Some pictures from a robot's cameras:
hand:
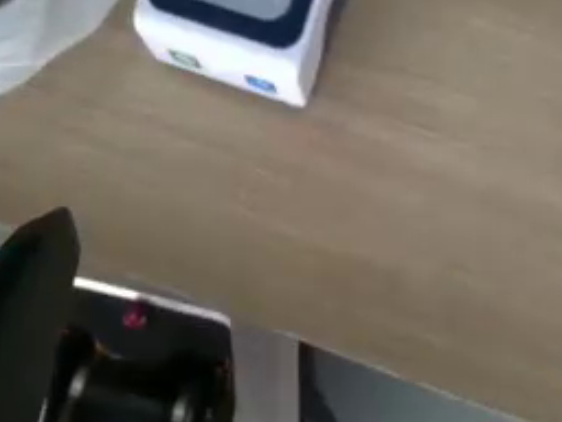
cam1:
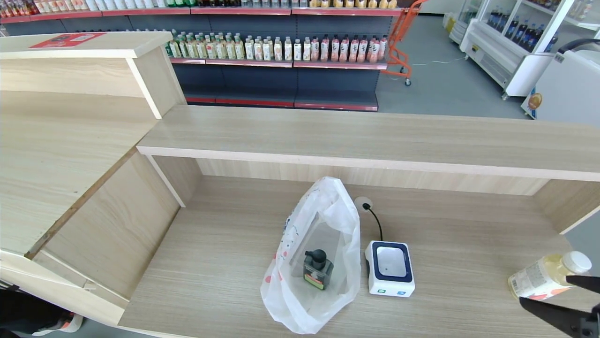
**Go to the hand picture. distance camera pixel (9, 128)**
That's 42.9 centimeters.

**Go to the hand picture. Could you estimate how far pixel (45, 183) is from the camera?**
Its depth is about 42.2 centimeters.

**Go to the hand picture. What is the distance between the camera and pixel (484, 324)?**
Somewhere near 38.3 centimeters.

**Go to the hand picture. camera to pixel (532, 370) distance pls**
It's 37.7 centimeters away.

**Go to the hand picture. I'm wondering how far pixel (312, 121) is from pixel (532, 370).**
Straight line: 18.1 centimeters.

